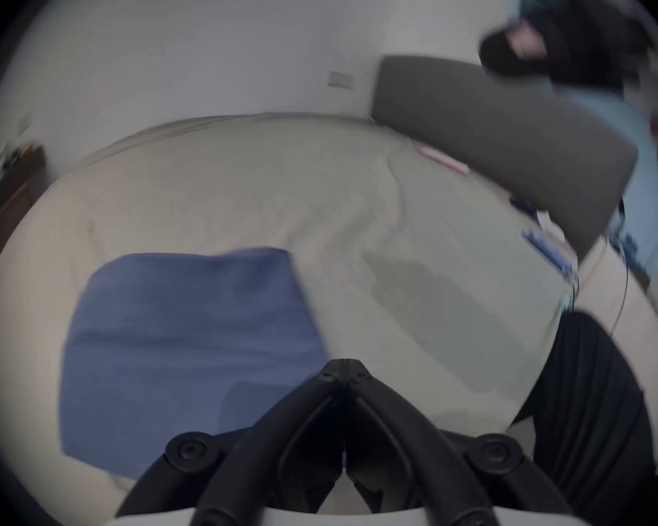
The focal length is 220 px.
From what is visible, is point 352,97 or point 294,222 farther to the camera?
point 352,97

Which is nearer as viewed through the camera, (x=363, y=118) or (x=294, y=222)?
(x=294, y=222)

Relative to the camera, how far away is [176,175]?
0.387m

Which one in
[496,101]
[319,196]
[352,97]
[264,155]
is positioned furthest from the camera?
[352,97]

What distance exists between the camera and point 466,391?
15.4 cm

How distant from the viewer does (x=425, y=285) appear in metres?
0.246

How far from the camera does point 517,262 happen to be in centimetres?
32.0

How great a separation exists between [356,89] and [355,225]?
4.586 ft

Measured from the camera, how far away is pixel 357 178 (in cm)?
44.6

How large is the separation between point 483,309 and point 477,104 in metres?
0.969

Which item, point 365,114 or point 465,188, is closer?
point 465,188

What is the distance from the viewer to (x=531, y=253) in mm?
359

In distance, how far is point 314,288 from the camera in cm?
22.5

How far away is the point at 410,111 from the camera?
3.240 feet

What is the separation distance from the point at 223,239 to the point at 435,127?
1.129 meters

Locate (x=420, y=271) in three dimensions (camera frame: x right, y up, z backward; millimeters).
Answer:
(117, -11, -263)

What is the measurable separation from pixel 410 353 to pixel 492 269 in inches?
9.12

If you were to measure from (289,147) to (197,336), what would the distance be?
0.562 meters

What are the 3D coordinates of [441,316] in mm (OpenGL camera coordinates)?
(125, -59, -216)

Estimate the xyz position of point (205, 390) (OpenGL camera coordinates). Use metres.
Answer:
(-0.098, -0.098, -0.135)

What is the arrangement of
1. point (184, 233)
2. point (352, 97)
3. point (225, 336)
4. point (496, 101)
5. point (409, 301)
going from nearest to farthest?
1. point (225, 336)
2. point (409, 301)
3. point (184, 233)
4. point (496, 101)
5. point (352, 97)

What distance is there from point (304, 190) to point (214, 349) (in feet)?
0.990

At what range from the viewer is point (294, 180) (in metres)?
0.403
